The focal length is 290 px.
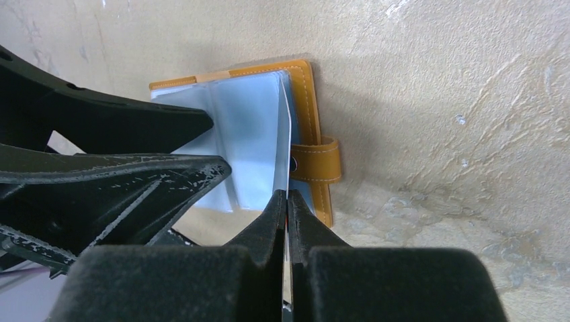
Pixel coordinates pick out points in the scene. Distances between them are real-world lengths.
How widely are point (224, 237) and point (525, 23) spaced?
25.0 cm

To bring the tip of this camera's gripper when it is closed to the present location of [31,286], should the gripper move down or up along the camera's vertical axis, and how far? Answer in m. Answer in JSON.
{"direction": "down", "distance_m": 0.308}

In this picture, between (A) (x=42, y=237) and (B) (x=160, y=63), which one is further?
(B) (x=160, y=63)

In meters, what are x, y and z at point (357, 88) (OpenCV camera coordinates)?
(0.033, -0.038, 0.142)

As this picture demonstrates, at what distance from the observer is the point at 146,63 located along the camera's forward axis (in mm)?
243

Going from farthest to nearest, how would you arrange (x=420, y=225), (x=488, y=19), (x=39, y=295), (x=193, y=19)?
(x=39, y=295)
(x=193, y=19)
(x=420, y=225)
(x=488, y=19)

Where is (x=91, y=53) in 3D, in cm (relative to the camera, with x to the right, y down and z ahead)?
(-20.5, -11.6, 29.6)

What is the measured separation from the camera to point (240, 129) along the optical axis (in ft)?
0.62

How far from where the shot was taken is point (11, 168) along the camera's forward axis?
0.10 m

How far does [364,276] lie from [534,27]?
11.5cm

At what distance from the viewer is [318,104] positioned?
0.16 m

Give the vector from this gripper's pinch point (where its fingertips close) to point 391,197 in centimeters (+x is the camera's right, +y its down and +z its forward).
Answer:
(5.5, 0.1, 0.3)

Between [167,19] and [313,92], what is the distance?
132mm

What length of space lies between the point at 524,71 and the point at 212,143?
176mm

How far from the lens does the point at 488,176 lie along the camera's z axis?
4.81 inches

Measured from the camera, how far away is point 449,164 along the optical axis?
0.13 meters

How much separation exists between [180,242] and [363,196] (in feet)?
0.79

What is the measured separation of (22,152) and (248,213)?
5.78 inches

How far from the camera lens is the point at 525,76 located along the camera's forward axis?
0.10 meters

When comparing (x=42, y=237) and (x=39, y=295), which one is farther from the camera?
(x=39, y=295)

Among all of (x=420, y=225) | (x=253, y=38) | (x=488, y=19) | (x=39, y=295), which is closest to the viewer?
(x=488, y=19)

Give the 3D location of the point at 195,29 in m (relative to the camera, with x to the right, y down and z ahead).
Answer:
(-0.063, -0.091, 0.194)

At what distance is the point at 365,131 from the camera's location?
0.15 meters

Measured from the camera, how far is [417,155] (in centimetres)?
13.7

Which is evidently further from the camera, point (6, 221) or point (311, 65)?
point (311, 65)

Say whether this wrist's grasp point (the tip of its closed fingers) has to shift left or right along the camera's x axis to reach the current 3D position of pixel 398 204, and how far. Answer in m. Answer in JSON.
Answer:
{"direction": "right", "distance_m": 0.058}

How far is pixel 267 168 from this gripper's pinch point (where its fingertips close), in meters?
0.04
